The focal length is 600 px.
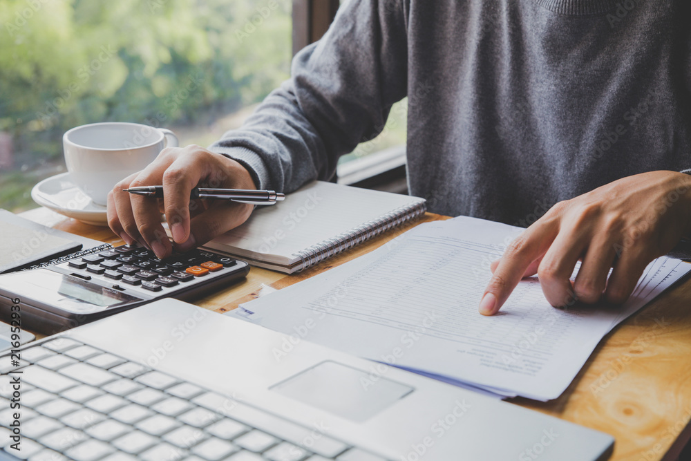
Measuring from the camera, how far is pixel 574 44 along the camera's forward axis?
88 centimetres

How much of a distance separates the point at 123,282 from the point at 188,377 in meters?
0.20

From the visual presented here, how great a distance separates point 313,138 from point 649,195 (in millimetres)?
534

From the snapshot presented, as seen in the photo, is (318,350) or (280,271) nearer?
(318,350)

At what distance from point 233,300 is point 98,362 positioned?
0.60 feet

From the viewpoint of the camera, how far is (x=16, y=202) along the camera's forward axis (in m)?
1.06

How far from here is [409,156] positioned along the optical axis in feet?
3.66

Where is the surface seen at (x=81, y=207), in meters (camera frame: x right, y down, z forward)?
(-0.35, -0.03, 0.78)

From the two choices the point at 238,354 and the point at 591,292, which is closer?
the point at 238,354

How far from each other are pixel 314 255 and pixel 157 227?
17 cm

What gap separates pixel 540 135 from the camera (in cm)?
98

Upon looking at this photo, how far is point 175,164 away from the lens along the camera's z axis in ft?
2.24

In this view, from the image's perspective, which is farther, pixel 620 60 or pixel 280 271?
pixel 620 60

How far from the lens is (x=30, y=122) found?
3.50 ft

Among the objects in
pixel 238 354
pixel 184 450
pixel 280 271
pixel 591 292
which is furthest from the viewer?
pixel 280 271

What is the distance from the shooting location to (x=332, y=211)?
798 mm

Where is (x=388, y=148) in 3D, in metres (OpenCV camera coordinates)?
(0.15, -0.28, 2.01)

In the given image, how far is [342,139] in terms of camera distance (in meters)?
1.07

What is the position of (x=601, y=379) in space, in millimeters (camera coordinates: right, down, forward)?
(195, 113, 454)

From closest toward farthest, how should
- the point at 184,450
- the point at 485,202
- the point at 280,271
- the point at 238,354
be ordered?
the point at 184,450
the point at 238,354
the point at 280,271
the point at 485,202

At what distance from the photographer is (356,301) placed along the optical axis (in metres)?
0.57

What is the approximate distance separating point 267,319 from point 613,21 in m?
0.67

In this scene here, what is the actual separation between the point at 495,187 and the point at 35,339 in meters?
0.78
